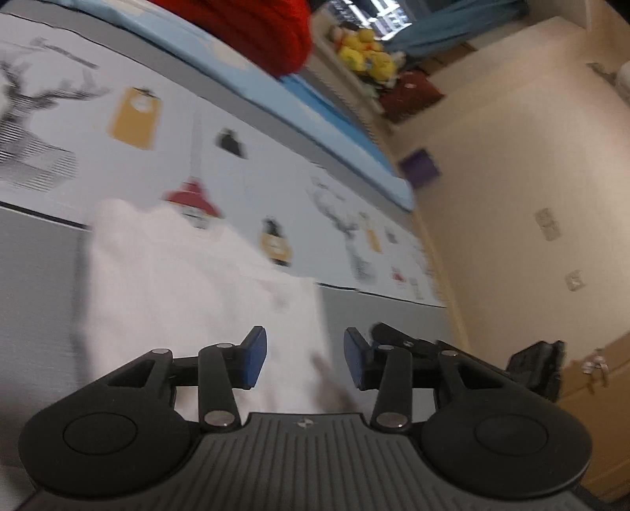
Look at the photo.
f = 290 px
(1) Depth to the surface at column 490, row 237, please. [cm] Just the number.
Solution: 132.1
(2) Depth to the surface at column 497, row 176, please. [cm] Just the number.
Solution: 131.5
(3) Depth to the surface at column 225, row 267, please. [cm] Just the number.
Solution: 31.1
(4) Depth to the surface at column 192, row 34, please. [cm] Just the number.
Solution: 44.5
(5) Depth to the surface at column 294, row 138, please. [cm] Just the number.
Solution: 64.1
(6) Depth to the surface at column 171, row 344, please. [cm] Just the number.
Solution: 21.8
